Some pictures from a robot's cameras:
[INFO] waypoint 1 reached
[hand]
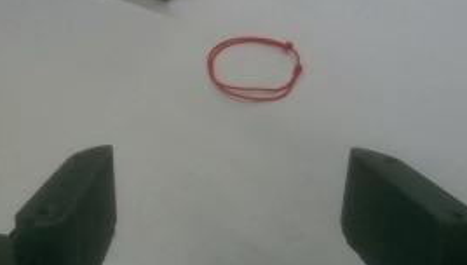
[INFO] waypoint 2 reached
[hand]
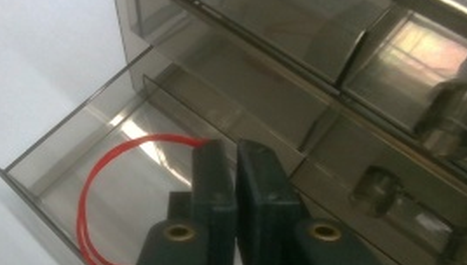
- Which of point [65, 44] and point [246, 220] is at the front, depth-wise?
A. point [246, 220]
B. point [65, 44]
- A
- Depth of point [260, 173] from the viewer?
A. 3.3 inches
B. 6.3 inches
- A
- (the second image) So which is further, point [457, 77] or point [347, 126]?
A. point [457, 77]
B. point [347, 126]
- B
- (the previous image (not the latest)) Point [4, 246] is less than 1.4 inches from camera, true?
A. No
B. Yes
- A
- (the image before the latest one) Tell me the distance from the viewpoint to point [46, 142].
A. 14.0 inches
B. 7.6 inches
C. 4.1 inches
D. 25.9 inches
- B
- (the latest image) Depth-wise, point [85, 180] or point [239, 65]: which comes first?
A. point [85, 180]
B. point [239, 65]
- B
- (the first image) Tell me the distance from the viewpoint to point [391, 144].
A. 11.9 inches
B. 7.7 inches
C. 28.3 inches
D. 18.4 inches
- B
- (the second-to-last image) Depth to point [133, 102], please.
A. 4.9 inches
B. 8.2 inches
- B
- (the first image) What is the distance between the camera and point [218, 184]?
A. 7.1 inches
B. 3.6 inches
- A
